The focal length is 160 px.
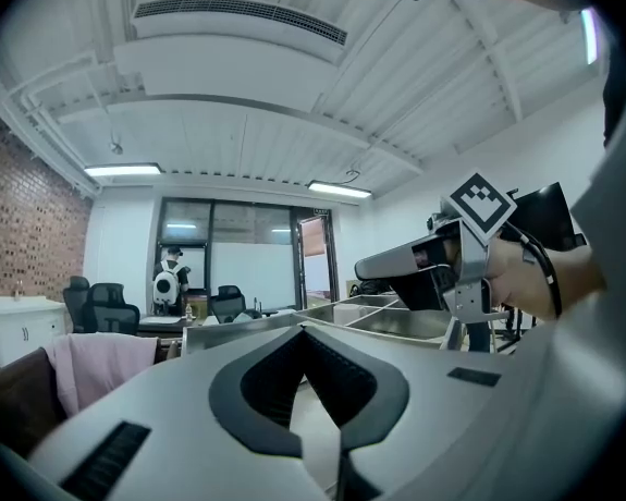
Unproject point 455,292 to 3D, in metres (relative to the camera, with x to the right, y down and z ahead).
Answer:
(0.149, 0.045, 0.139)

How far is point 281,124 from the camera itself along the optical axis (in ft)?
5.506

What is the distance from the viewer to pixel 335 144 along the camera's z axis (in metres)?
2.122

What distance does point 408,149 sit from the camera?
220.8cm

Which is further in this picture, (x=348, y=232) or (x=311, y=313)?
(x=348, y=232)

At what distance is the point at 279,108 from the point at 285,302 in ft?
9.812

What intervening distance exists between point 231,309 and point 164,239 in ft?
5.937

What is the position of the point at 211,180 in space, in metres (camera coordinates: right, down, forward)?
(-1.741, -1.209, 2.411)

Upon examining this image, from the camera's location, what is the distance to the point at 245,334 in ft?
1.421

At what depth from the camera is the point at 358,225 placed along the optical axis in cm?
385.6

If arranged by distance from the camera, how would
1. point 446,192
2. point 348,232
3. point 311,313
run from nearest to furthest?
point 311,313 → point 446,192 → point 348,232

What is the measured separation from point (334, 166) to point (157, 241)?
3.321 m

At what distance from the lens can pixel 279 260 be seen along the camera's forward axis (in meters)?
3.159

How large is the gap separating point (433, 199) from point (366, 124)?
5.609 ft

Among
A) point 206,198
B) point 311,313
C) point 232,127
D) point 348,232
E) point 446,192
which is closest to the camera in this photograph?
point 311,313

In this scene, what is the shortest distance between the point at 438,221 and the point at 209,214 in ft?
10.780

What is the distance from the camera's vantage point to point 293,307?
10.175ft

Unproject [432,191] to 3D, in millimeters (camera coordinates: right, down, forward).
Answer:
(2089, -1015, 2410)

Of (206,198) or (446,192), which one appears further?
(206,198)

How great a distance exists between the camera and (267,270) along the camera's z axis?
3.017 m

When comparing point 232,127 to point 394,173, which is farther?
point 394,173

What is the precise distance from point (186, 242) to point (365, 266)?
3105mm

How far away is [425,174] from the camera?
249.3cm
